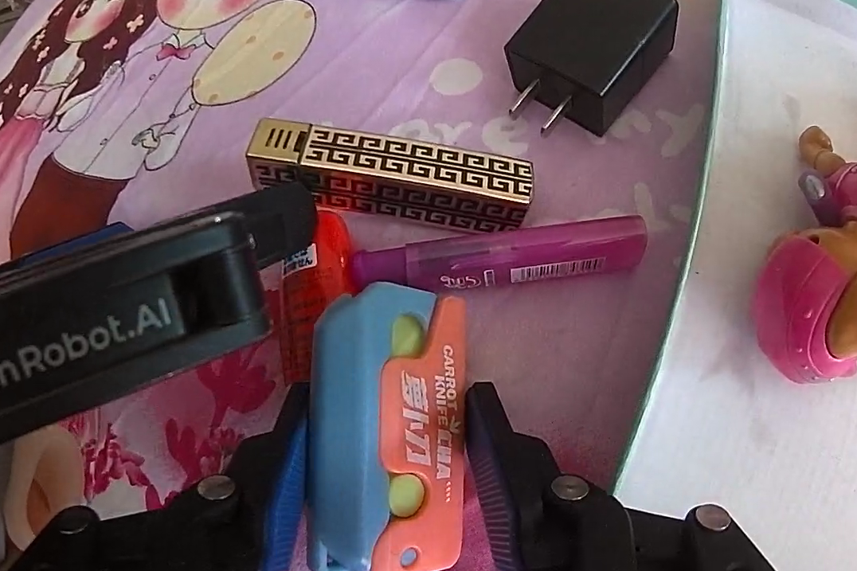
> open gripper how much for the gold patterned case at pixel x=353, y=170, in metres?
Roughly 0.024m.
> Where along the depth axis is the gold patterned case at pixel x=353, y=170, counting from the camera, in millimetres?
Depth: 132mm.
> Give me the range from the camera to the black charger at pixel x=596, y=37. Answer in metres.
Estimated at 0.130m.
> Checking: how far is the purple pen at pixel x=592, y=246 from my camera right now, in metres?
Close to 0.119m.
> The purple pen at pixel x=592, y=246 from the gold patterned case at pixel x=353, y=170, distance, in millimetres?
Straight line: 67mm.
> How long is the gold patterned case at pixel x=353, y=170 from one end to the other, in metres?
Around 0.081m, longest side.
